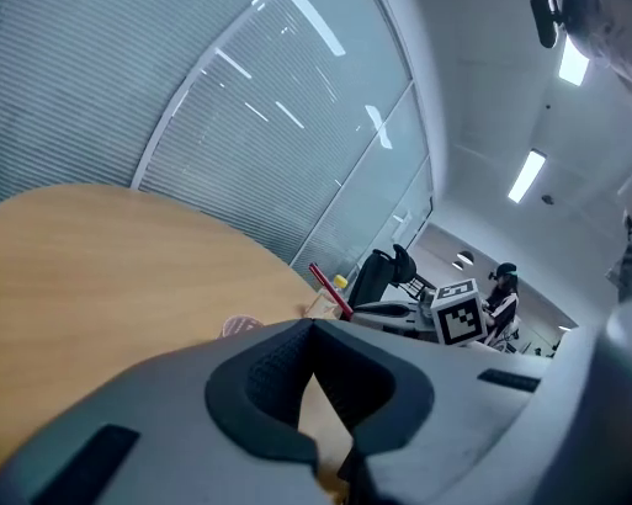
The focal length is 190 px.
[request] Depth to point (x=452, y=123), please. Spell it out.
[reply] six feet
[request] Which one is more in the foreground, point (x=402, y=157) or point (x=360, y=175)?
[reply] point (x=360, y=175)
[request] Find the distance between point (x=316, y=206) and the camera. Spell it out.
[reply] four feet
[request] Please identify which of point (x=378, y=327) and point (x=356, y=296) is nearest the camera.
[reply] point (x=378, y=327)
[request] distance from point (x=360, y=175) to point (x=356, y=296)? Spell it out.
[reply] three feet
